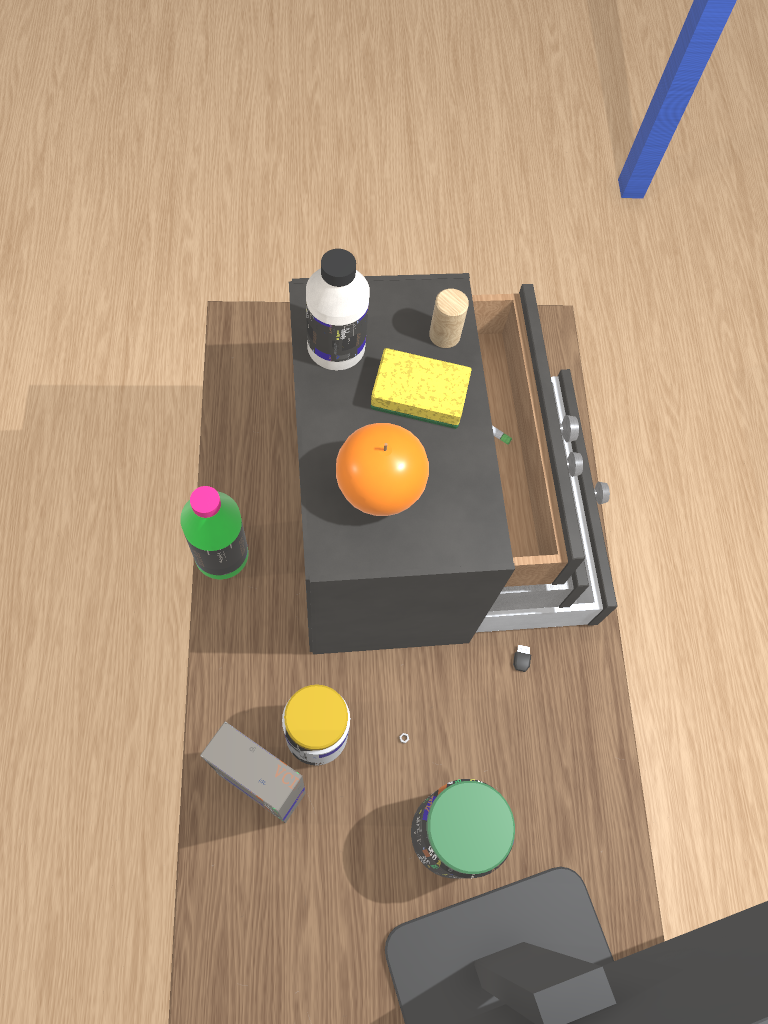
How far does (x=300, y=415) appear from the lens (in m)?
0.814

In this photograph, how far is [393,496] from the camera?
0.725 meters

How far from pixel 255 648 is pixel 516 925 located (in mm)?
402

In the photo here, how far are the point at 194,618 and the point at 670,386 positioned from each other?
1359 mm

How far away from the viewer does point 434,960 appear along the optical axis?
2.848ft

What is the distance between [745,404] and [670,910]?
3.557ft

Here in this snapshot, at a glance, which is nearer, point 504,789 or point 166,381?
point 504,789

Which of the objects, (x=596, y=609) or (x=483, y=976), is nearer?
(x=483, y=976)

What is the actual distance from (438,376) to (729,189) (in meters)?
1.767

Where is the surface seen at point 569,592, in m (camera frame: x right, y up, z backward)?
(0.191, -0.083, -0.890)

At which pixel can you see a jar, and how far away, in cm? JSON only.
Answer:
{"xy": [463, 830], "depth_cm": 79.9}

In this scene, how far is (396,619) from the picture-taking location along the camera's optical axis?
0.885 metres

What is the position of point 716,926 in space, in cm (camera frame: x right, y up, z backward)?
(29.6, -36.9, -77.1)

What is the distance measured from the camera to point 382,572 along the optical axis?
75.8cm

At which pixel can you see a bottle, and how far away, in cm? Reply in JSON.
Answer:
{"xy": [214, 533], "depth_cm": 90.7}

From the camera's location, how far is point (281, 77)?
2.255 m

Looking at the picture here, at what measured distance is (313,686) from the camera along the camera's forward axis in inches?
33.90

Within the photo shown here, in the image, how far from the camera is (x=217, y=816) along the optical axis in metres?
0.917

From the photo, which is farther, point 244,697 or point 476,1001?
point 244,697
